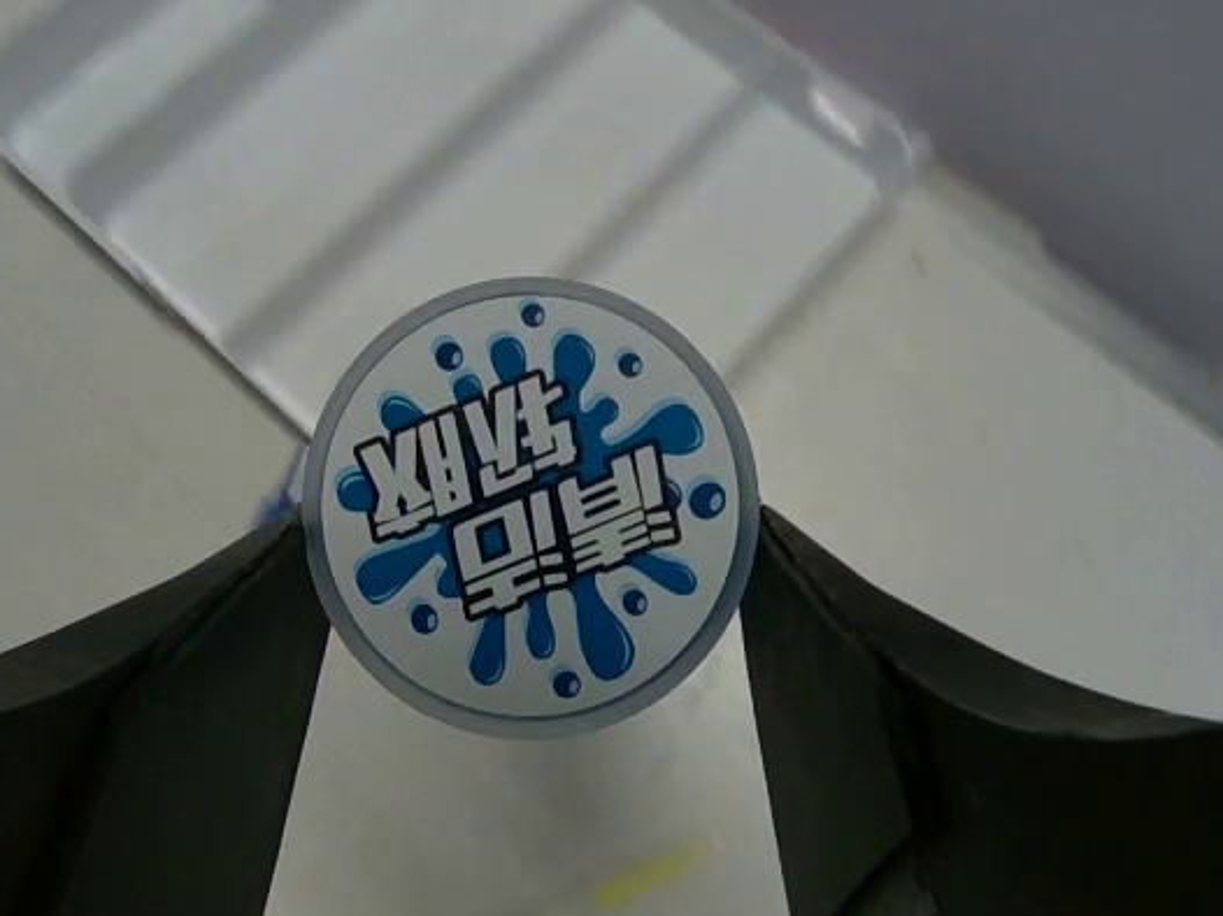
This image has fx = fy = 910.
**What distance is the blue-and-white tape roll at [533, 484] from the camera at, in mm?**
About 124 millimeters

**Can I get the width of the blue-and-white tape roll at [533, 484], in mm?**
About 62 millimeters

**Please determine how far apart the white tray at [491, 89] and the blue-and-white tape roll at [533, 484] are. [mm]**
About 338 millimeters

